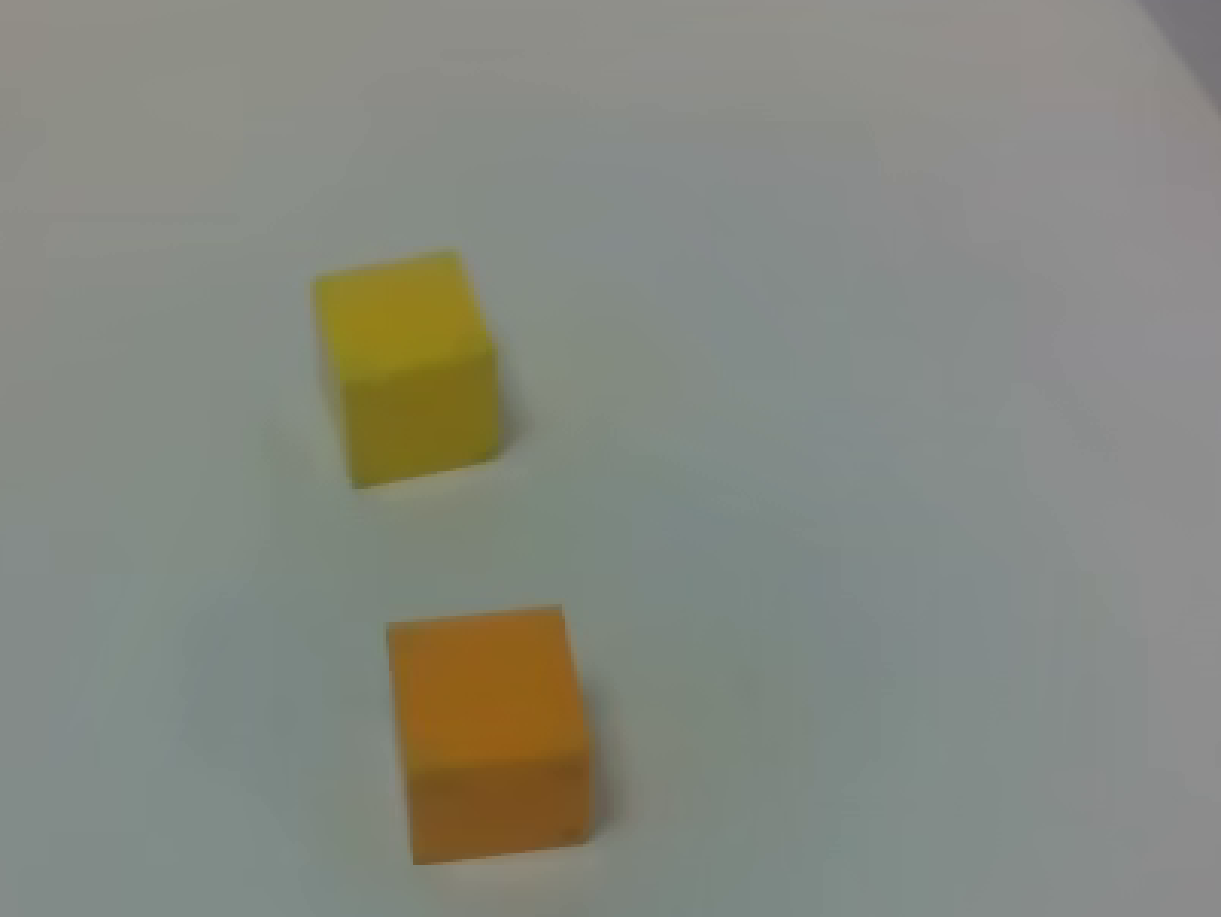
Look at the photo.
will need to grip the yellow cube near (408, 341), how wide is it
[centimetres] About 4.1 cm
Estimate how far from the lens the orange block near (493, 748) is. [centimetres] About 38.9 cm
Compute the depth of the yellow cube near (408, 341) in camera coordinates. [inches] About 18.3 in
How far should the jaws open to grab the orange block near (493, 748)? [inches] About 1.5 in
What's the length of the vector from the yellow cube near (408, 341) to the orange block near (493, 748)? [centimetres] About 12.8 cm
